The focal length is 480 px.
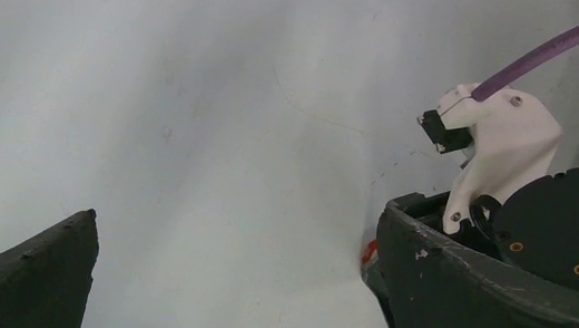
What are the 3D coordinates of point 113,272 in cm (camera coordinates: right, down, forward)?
(-13.0, 8.0, 34.1)

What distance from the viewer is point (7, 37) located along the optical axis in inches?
14.02

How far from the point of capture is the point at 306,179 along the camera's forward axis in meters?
0.392

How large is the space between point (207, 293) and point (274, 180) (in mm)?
102

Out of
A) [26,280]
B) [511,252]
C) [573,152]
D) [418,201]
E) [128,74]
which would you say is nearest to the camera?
[26,280]

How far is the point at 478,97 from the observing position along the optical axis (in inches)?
10.02

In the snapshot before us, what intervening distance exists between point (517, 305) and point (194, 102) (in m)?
0.331

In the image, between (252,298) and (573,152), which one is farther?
(573,152)

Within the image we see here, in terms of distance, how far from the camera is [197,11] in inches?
15.71

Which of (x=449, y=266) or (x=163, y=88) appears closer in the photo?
(x=449, y=266)

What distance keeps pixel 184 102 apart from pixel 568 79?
0.359 metres

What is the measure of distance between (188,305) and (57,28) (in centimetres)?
24.2

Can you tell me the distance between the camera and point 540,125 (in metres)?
0.252

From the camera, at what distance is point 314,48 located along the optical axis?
41.8 cm

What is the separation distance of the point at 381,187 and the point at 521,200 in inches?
8.47

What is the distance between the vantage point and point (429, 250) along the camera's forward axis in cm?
11.3

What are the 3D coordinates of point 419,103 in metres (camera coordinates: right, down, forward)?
(0.112, -0.053, 0.431)

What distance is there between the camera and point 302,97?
40.6cm

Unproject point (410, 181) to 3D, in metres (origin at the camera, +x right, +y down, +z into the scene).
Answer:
(0.100, 0.015, 0.414)

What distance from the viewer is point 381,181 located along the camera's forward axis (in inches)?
16.06

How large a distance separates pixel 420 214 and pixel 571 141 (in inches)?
10.36

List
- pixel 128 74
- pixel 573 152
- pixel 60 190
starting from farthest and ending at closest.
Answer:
1. pixel 573 152
2. pixel 128 74
3. pixel 60 190

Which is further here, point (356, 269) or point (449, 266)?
point (356, 269)
